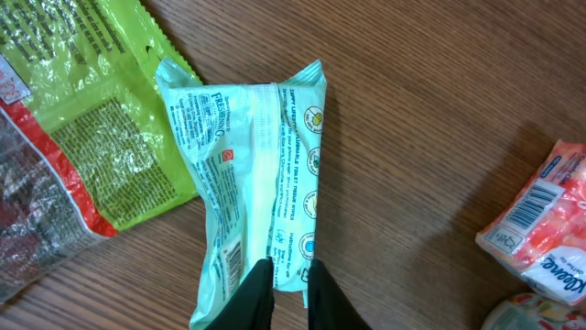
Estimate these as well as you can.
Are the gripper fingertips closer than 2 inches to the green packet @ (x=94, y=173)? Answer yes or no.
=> no
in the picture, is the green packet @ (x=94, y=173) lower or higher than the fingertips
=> higher
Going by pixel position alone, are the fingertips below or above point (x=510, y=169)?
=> below
